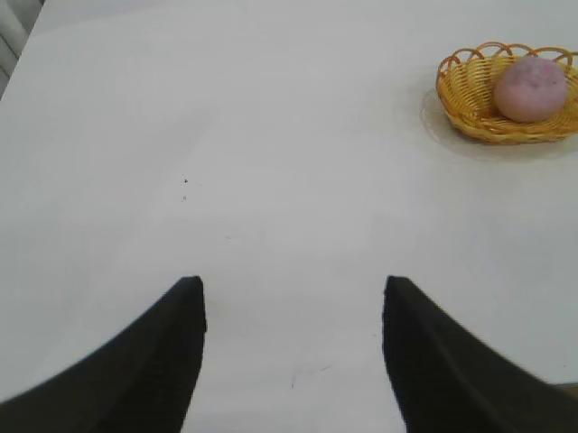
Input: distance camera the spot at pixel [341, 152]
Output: Roughly 42.0 centimeters from the viewpoint.
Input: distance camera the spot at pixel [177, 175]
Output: Roughly 40.5 centimeters from the viewpoint.
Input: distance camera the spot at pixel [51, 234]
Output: Roughly 36.9 centimeters from the viewpoint.
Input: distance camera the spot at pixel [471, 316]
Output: Roughly 32.6 centimeters from the viewpoint.
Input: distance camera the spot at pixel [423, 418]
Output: Roughly 9.3 centimeters from the viewpoint.
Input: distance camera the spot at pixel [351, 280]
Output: Roughly 34.2 centimeters from the viewpoint.
